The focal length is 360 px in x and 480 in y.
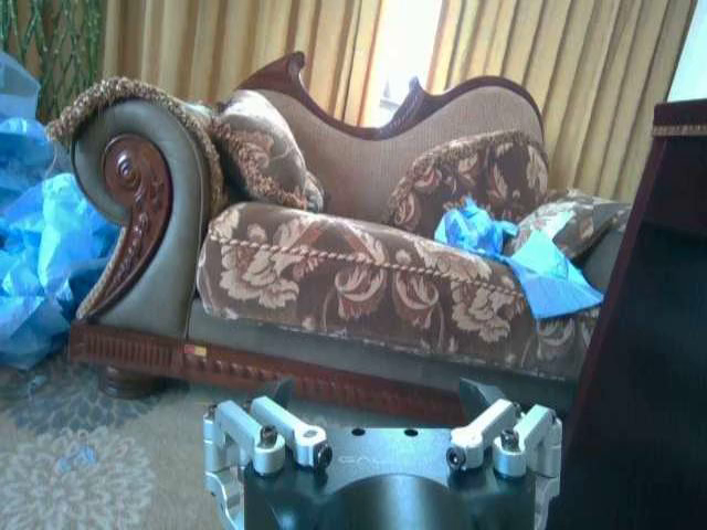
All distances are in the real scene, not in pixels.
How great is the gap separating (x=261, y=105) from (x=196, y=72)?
1111 millimetres

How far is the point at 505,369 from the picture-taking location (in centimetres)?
103.2

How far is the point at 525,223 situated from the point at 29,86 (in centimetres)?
185.5

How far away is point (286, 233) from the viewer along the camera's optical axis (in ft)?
2.967

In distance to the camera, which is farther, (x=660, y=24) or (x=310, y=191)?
(x=660, y=24)

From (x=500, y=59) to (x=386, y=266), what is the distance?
2098 mm

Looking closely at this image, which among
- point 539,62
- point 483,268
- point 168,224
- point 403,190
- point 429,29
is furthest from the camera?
point 539,62

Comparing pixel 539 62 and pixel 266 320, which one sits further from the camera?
pixel 539 62

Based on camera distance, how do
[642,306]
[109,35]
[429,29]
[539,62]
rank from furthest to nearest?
[539,62] > [429,29] > [109,35] > [642,306]

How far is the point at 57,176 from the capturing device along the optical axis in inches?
41.59

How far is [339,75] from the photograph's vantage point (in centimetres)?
224.6

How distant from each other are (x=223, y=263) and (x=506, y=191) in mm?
1320

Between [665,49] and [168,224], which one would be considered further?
[665,49]

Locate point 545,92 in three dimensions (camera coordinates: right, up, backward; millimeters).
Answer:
(1379, 979, -2647)

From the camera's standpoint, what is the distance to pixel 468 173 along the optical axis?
1.624 m

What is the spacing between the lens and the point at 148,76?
6.564 feet

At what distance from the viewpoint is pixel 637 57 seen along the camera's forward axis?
2665 mm

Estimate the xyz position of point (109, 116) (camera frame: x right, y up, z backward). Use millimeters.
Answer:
(-569, 260, -815)

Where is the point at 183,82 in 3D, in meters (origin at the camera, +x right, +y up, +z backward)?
(-1.005, 0.802, -2.052)

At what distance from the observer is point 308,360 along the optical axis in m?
1.025

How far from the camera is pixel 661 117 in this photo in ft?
2.165

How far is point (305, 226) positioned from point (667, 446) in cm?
80.2

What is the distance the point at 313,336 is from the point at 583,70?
2760 mm
